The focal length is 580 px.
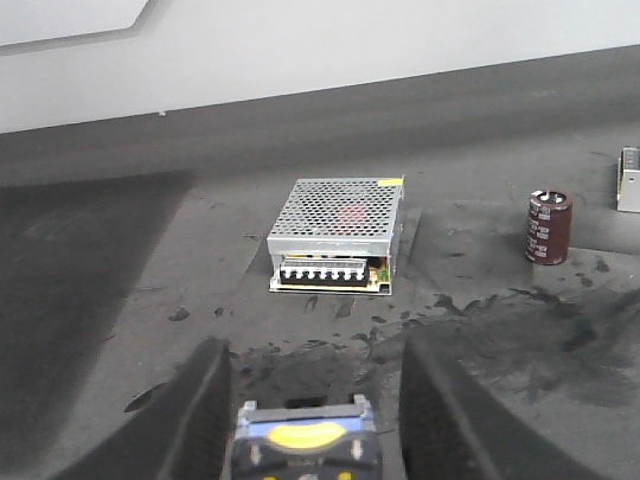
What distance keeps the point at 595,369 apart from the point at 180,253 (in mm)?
349

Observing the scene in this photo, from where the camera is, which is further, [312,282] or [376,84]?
[376,84]

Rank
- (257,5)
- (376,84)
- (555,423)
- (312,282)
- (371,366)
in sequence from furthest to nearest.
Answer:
1. (376,84)
2. (257,5)
3. (312,282)
4. (371,366)
5. (555,423)

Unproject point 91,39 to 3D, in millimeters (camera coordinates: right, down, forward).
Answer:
(-328, -288, 842)

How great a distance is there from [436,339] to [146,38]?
0.666 m

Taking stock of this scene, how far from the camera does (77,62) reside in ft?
2.820

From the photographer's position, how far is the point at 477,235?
1.637 ft

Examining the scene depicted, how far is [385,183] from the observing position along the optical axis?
0.518 metres

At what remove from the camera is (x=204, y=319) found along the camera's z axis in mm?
446

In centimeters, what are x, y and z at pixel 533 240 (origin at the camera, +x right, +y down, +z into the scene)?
(16.3, 0.0, 44.9)

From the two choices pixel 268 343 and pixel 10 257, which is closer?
pixel 268 343

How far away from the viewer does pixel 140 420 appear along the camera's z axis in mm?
85

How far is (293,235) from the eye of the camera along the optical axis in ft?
1.496

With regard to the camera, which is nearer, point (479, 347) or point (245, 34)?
point (479, 347)

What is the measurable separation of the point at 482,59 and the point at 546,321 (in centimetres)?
61.3

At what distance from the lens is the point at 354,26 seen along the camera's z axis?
861 millimetres

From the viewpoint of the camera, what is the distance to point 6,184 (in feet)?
2.394

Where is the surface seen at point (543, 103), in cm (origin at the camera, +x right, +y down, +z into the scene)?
(28.1, -17.2, 73.8)

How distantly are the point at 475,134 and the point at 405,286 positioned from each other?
1.005ft

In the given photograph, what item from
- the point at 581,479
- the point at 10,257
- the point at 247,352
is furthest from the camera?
the point at 10,257

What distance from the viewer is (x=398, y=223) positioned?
0.495 metres

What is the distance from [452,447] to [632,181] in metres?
0.472

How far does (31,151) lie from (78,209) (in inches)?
9.60
